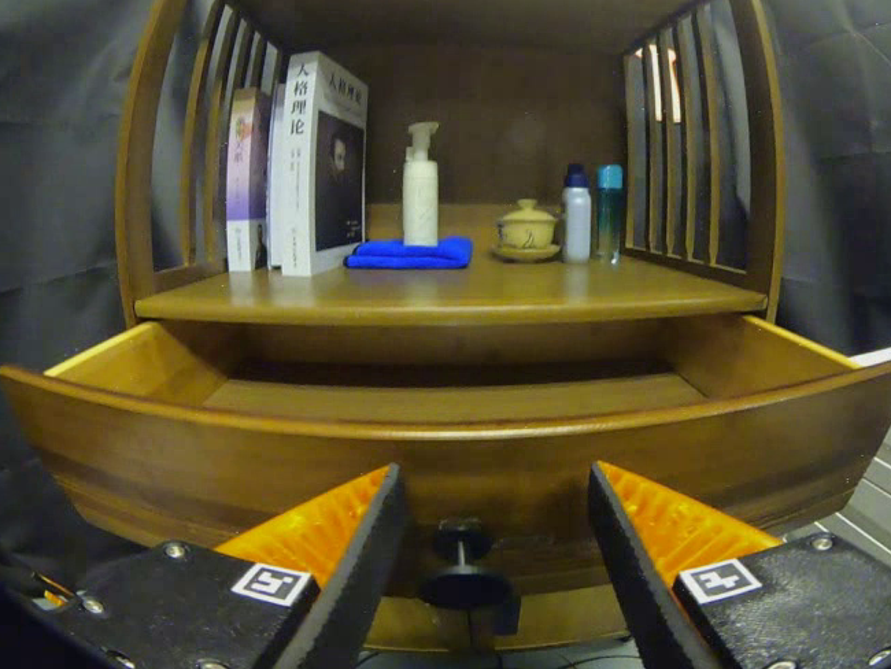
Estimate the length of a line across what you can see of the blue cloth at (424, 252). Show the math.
Real size ≈ 13.9 cm
Edges: (352, 252), (472, 252)
Size in pixels = 472 − 352 = 120 px
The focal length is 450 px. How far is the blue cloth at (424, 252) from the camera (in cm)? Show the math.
Depth = focal length × real size / size in pixels = 450 × 13.9 / 120 = 52.1 cm
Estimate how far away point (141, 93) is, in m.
0.25
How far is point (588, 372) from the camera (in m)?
0.46
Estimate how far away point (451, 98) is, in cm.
63.1
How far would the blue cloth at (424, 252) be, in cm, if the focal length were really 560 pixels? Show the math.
Depth = focal length × real size / size in pixels = 560 × 13.9 / 120 = 64.9 cm
